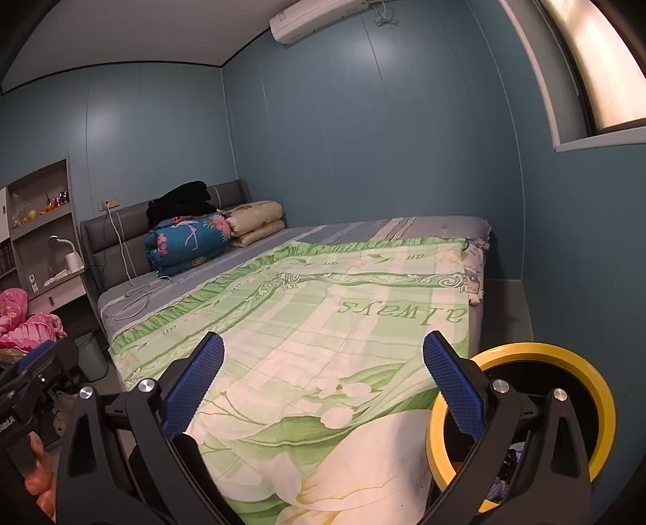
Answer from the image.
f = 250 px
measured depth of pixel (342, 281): 83.4 cm
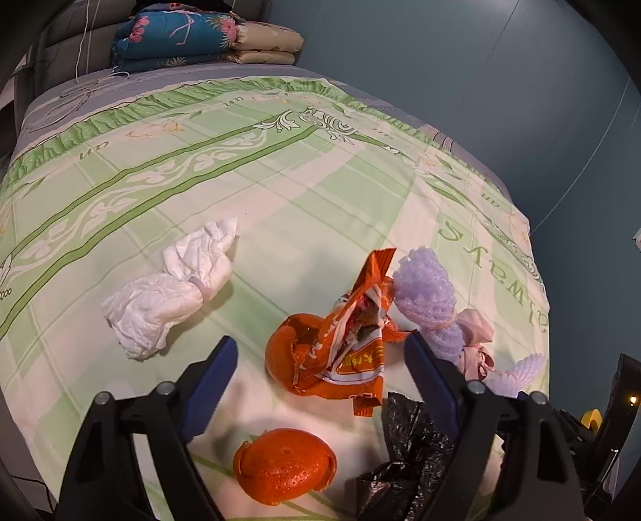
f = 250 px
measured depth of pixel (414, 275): 15.1 cm
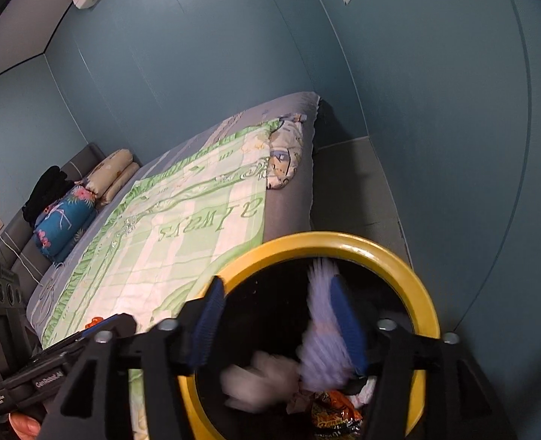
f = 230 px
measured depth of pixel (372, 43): 43.7 cm
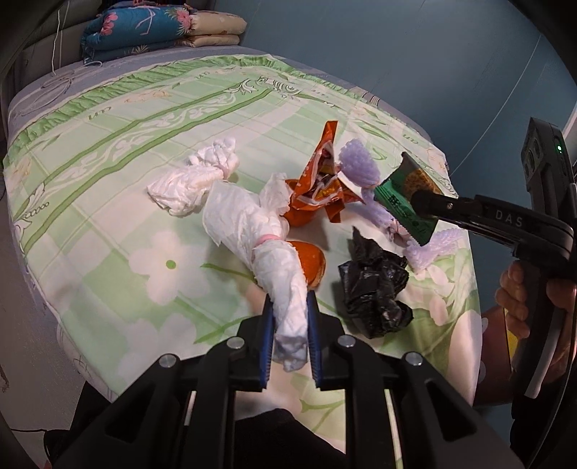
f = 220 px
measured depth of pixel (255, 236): 14.0 cm
